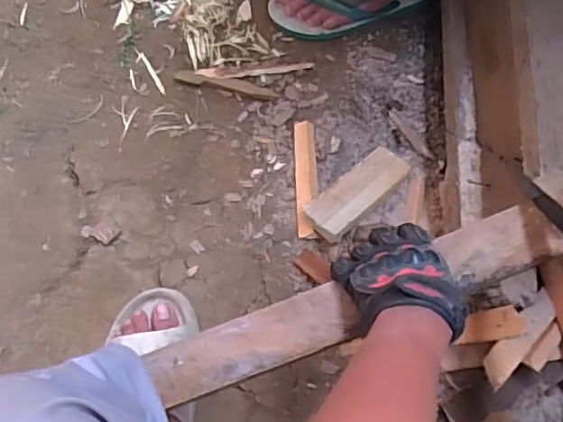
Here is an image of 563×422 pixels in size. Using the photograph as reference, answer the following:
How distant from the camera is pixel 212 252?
2.608ft

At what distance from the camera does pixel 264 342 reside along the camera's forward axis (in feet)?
1.87

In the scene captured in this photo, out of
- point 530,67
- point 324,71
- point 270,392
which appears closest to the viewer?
point 530,67

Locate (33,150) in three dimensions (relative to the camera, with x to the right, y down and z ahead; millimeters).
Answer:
(-372, -91, 862)

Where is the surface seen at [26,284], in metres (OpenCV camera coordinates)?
(-0.347, 0.100, 0.781)

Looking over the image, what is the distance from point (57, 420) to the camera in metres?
0.23

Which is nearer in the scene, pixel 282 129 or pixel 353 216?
pixel 353 216

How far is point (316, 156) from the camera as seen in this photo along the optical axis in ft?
2.75

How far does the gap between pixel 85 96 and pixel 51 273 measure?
28.7 centimetres

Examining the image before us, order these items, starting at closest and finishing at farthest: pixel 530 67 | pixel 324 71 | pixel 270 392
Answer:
pixel 530 67, pixel 270 392, pixel 324 71

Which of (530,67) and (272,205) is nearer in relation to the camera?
(530,67)

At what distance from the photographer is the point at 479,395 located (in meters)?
0.70

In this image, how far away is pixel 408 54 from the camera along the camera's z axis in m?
0.91

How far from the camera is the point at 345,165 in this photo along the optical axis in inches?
33.22

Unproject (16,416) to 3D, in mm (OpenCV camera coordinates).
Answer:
(-100, 77, 216)

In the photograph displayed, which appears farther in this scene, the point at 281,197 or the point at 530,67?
the point at 281,197

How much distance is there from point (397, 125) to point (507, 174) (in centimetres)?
22.4

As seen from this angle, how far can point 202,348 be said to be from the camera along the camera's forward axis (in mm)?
577

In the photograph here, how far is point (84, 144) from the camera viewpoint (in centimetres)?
86.3

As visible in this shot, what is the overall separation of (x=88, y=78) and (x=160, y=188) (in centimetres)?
22.8

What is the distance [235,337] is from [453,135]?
404mm

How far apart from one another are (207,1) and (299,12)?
0.507 ft

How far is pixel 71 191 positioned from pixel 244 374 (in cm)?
42.4
